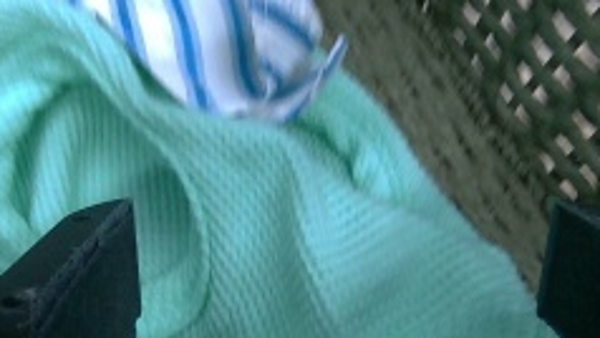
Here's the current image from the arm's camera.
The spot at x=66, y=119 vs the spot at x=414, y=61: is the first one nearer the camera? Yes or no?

yes

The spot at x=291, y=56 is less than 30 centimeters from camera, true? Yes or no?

yes

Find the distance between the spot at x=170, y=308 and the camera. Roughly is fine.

Estimated at 14 centimeters.

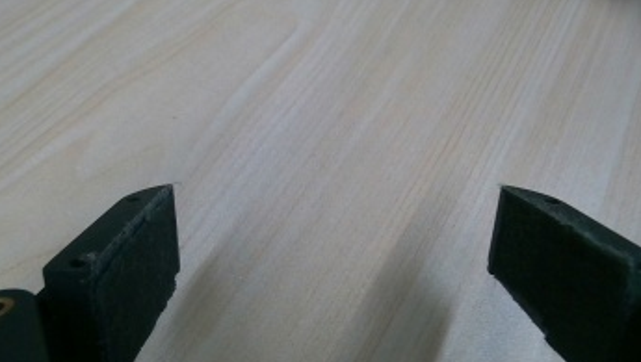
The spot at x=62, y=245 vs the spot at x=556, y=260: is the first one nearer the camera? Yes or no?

no

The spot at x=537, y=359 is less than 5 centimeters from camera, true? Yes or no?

no

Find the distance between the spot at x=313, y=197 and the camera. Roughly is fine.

Estimated at 12 centimeters.

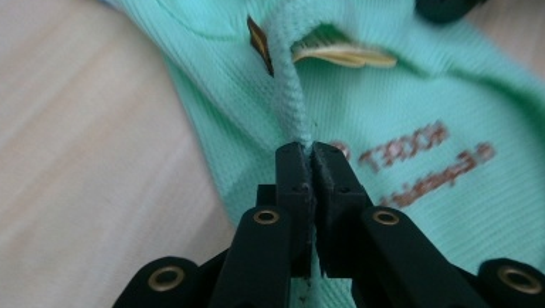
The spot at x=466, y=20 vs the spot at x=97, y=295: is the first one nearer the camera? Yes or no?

no

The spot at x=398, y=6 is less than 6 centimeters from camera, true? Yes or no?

no

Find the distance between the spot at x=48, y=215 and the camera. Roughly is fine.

Estimated at 12 centimeters.

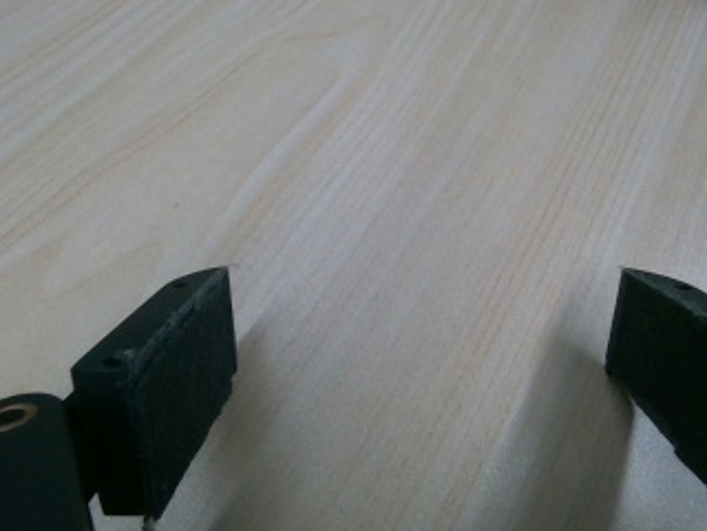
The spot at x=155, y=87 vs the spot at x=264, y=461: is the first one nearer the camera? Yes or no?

no

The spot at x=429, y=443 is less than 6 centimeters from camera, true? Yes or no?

no

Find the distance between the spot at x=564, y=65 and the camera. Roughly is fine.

Estimated at 14 centimeters.

